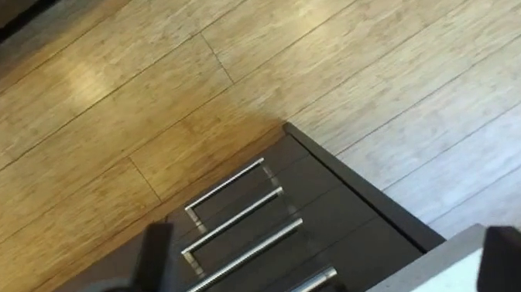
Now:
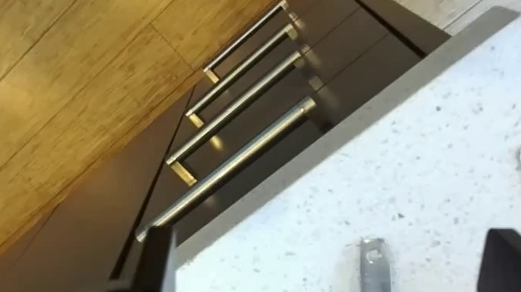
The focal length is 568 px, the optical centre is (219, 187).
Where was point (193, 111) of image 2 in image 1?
[187, 250]
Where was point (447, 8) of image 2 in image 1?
[386, 174]
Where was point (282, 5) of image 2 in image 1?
[260, 161]
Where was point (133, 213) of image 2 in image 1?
out of view
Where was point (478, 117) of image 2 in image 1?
out of view
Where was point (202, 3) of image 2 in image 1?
[178, 144]
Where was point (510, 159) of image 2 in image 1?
out of view
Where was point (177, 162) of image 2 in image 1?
out of view
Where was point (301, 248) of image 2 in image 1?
out of view
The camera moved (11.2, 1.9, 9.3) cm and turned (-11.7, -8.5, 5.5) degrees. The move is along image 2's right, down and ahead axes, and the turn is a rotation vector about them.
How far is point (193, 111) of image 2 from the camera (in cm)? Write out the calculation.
Same point in image 1: (187, 250)
Lens distortion: small
Corrected for the turn = (187, 250) rotated by (11.7, 8.5, -5.5) degrees = (272, 132)
Parallax in x = 272 - 193 = 79 px
Pixels from centre = 272 - 219 = 53 px
Depth = (focal length · move right - pixels from centre · move ahead) / parallax = (568 · 11.2 - 53 · 9.3) / 79 = (6361.6 - 492.9) / 79 = 5868.7 / 79 = 74.3 cm
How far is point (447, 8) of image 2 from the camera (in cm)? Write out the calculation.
Same point in image 1: (386, 174)
Lens distortion: small
Corrected for the turn = (386, 174) rotated by (11.7, 8.5, -5.5) degrees = (481, 29)
Parallax in x = 481 - 447 = 34 px
Pixels from centre = 481 - 219 = 262 px
Depth = (focal length · move right - pixels from centre · move ahead) / parallax = (568 · 11.2 - 262 · 9.3) / 34 = (6361.6 - 2436.6) / 34 = 3925 / 34 = 115.4 cm
